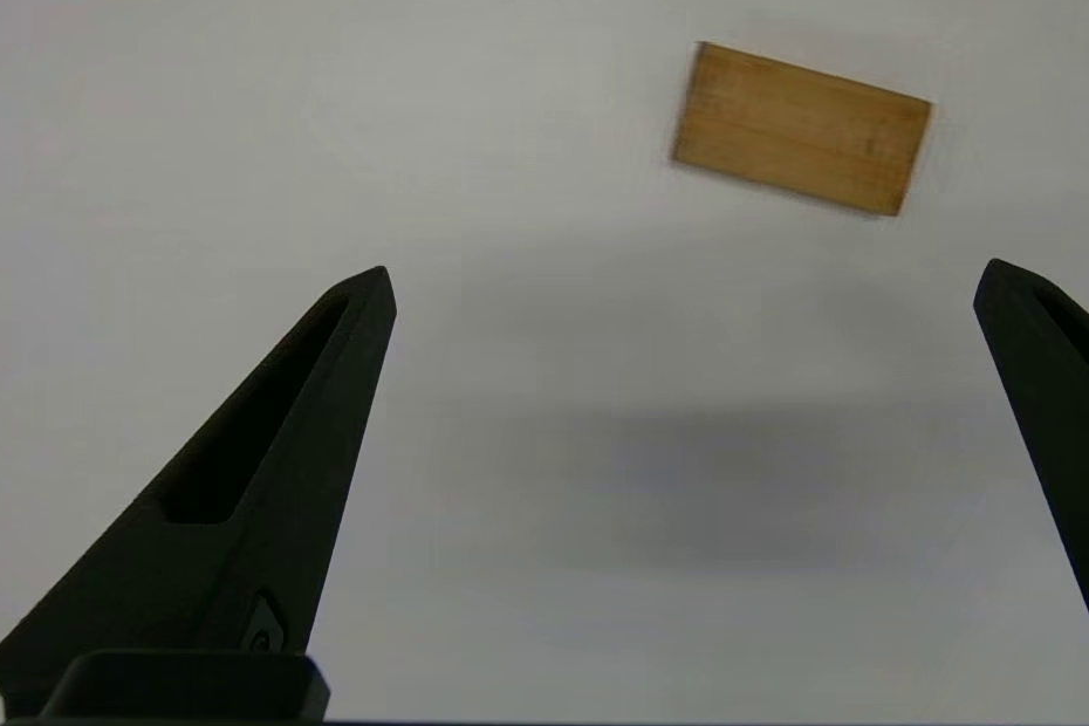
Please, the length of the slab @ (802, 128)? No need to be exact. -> 0.07 metres
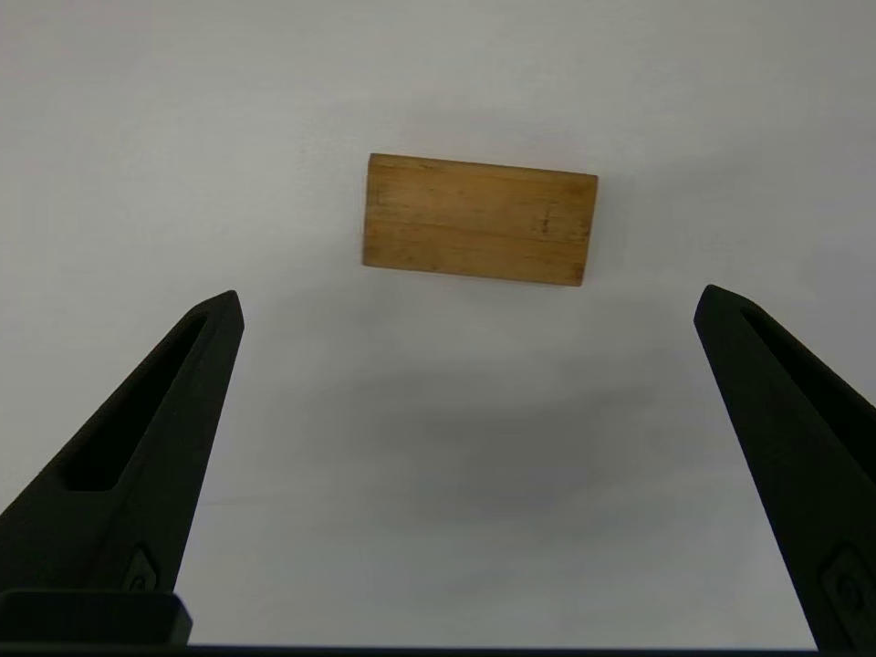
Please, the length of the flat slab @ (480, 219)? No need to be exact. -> 0.07 metres
